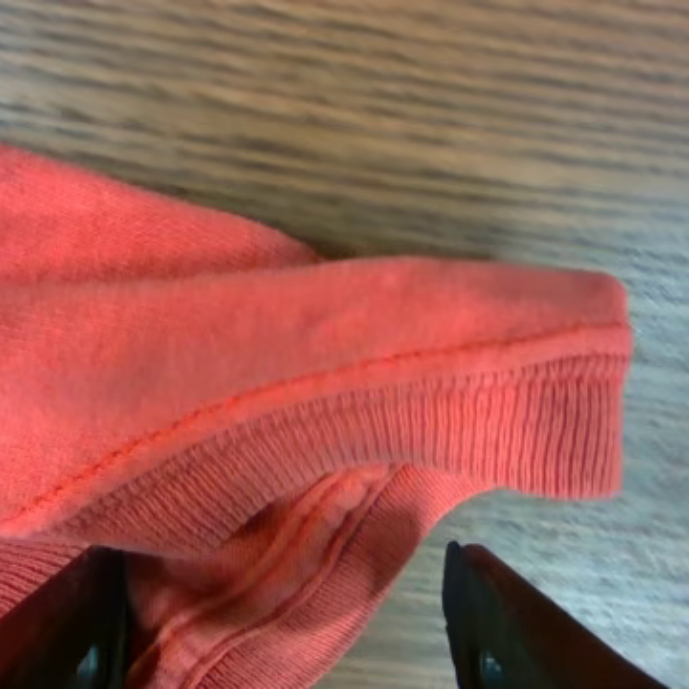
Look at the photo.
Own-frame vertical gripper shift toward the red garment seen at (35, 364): up
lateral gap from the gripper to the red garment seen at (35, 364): 4cm left
